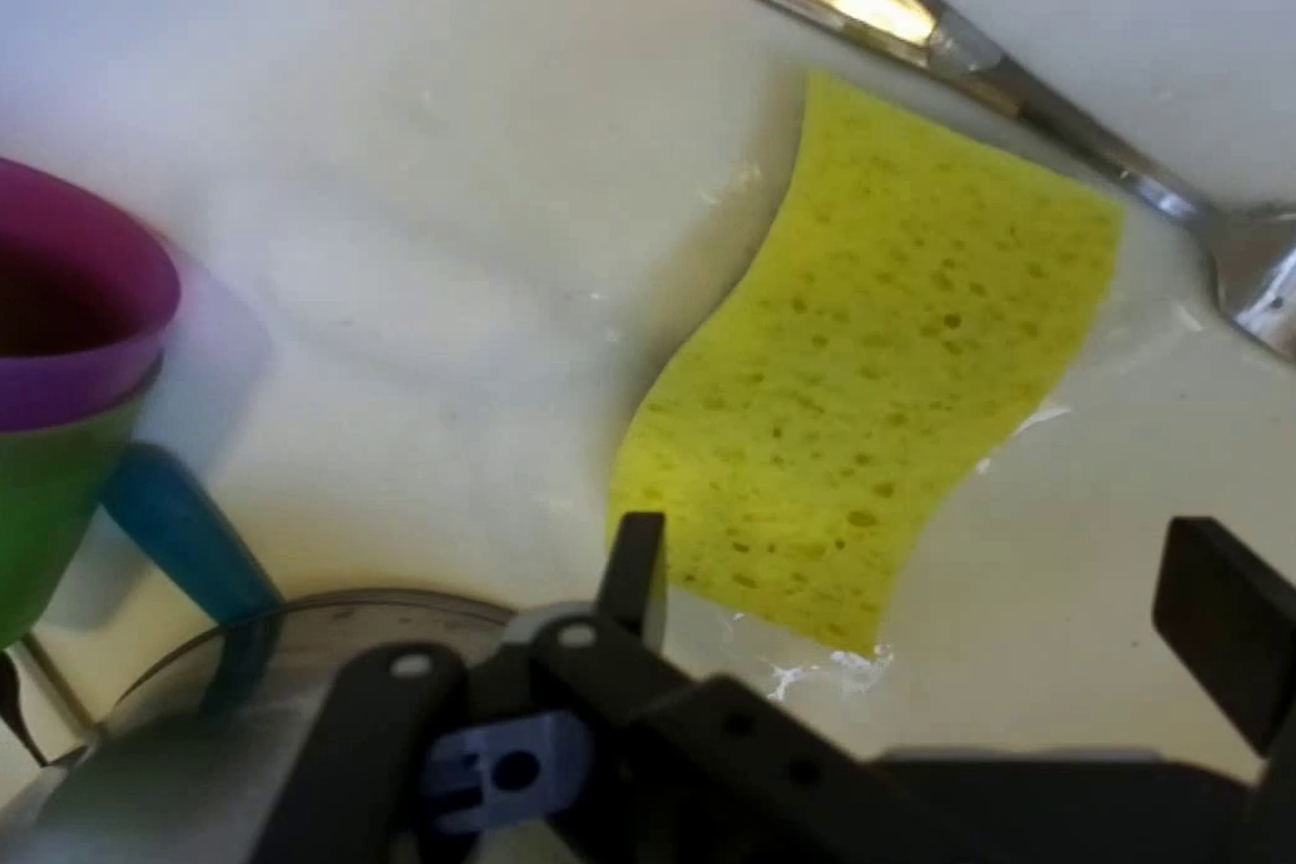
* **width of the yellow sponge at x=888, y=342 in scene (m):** 0.067
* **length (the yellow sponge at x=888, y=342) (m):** 0.115
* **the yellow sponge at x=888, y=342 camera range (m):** 0.199
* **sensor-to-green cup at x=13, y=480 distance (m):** 0.184
